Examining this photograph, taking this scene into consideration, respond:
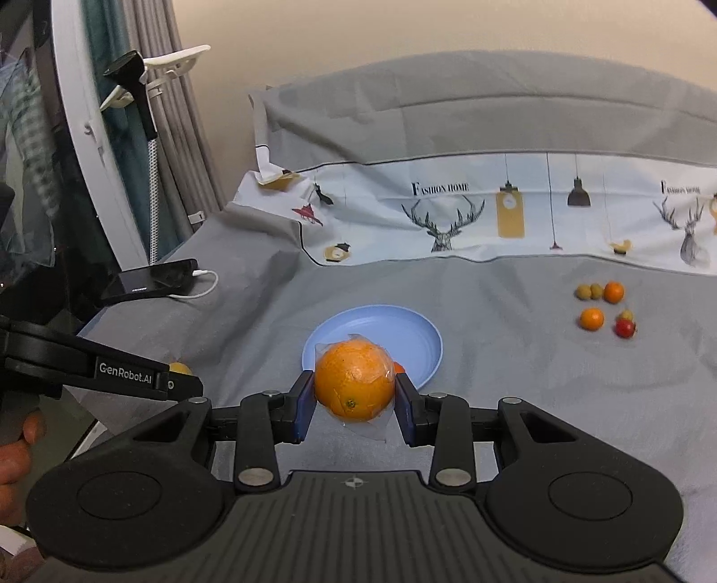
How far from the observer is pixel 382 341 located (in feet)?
1.616

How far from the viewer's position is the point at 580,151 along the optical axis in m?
0.545

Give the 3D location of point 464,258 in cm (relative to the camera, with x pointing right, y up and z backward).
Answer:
(20.8, 8.3, -61.7)

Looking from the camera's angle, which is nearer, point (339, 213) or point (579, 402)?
point (579, 402)

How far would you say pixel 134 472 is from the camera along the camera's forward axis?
0.166ft

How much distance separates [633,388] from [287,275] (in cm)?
61.1

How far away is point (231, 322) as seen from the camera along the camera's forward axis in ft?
1.589

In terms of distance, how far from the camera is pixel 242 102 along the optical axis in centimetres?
88.6

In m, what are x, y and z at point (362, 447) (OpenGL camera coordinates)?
(0.007, -0.165, -0.358)

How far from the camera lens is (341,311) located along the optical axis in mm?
571

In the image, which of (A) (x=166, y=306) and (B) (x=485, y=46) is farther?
(B) (x=485, y=46)

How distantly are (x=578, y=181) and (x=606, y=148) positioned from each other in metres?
0.108

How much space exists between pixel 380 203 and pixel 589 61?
24.18 inches

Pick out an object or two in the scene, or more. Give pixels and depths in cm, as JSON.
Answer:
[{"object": "white stand", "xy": [172, 60], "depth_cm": 55.4}, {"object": "plate", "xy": [412, 328], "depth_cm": 49.6}]

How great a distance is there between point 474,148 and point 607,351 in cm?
47.9

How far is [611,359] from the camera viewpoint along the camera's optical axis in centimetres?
37.0

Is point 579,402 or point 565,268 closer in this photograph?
point 579,402

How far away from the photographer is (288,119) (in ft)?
2.330
